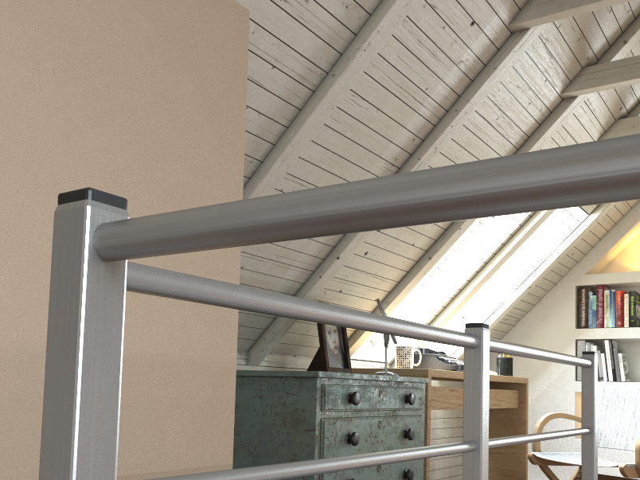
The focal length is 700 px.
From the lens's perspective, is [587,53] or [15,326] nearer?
[15,326]

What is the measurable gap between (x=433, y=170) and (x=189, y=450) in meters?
1.16

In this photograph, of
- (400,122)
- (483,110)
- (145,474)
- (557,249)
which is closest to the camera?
(145,474)

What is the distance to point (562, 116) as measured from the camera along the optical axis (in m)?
2.87

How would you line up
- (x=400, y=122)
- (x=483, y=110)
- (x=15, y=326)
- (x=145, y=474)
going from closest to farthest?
(x=15, y=326), (x=145, y=474), (x=400, y=122), (x=483, y=110)

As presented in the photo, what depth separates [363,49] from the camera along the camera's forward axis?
197cm

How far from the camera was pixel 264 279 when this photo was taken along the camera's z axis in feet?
8.15

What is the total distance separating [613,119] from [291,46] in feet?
6.45

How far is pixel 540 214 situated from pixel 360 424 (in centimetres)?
163

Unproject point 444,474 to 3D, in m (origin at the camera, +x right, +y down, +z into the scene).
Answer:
(0.77, 1.44, 4.18)

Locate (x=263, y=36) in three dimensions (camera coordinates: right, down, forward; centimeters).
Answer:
(-14, -49, 179)

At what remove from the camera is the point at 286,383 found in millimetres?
2216

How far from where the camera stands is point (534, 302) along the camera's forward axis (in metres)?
4.39

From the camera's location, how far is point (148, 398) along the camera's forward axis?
1.26m

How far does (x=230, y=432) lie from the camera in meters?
1.44

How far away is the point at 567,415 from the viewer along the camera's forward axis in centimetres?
326

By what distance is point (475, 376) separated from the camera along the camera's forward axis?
1120mm

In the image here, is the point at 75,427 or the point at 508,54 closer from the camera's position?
the point at 75,427

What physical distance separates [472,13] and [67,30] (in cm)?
135

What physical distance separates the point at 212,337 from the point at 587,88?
1985mm

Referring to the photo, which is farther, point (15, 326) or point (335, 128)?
point (335, 128)

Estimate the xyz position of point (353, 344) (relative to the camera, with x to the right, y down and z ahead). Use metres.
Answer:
(0.15, 0.48, 3.18)

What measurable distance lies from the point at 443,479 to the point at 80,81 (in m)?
3.60
